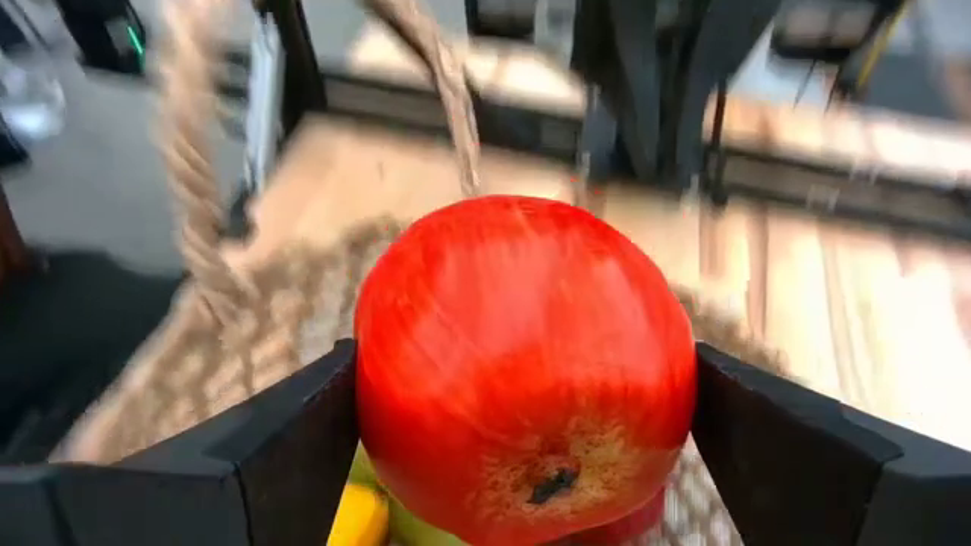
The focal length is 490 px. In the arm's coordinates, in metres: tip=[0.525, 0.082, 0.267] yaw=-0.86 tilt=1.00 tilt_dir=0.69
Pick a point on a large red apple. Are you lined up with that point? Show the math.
Large red apple: pixel (522, 364)
Where the gripper would land, going straight down: (531, 360)
Offset right in the picture ≈ -0.005 m
Offset up in the picture ≈ -0.014 m
Picture right, in the arm's axes = (cos(yaw), sin(yaw)) = (cos(-0.86), sin(-0.86)) = (0.652, -0.758)
Picture up, in the arm's axes = (-sin(yaw), cos(yaw)) = (0.758, 0.652)
Move = offset right · picture right + offset up · picture up = -0.005 · (0.652, -0.758) + (-0.014) · (0.758, 0.652) = (-0.014, -0.005) m
Goal = tip + move = (0.525, 0.082) + (-0.014, -0.005) = (0.511, 0.077) m
Length of the move = √((-0.014)² + (-0.005)²) = 0.015 m
Lined up (within 0.02 m)? 0.015 < 0.02, so yes
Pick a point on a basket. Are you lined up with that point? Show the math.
Basket: pixel (440, 76)
Where the gripper would land, going straight down: (531, 360)
Offset right in the picture ≈ -0.028 m
Offset up in the picture ≈ 0.126 m
Picture right, in the arm's axes = (cos(yaw), sin(yaw)) = (cos(-0.86), sin(-0.86)) = (0.652, -0.758)
Picture up, in the arm's axes = (-sin(yaw), cos(yaw)) = (0.758, 0.652)
Move = offset right · picture right + offset up · picture up = -0.028 · (0.652, -0.758) + 0.126 · (0.758, 0.652) = (0.077, 0.103) m
Goal = tip + move = (0.525, 0.082) + (0.077, 0.103) = (0.602, 0.185) m
Length of the move = √(0.077² + 0.103²) = 0.129 m
Lined up (within 0.02 m)? 0.129 ≥ 0.02, so no
